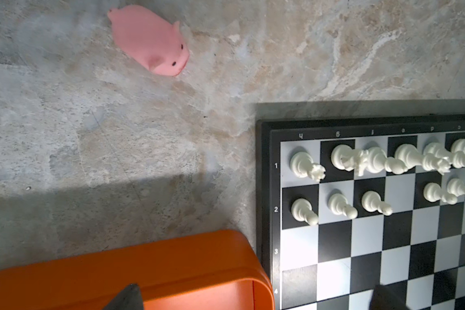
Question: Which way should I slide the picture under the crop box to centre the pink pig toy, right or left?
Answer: right

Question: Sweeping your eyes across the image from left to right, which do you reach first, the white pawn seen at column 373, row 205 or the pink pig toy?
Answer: the pink pig toy

